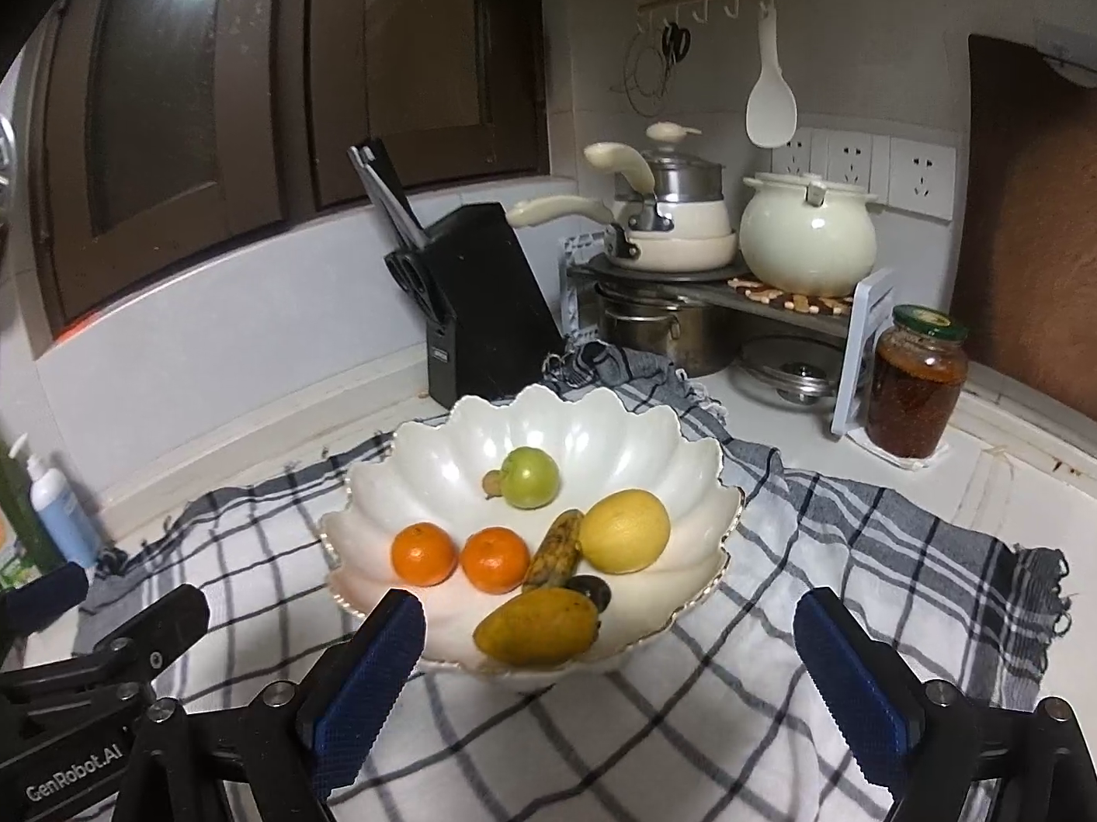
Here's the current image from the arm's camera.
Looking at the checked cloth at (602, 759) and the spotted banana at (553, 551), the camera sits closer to the checked cloth.
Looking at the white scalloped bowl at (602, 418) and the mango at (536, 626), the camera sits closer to the mango.
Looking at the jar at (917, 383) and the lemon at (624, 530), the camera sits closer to the lemon.
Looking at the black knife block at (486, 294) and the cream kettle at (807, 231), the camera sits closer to the cream kettle.
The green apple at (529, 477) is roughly 0.051 m across.
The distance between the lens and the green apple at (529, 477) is 0.363 m.
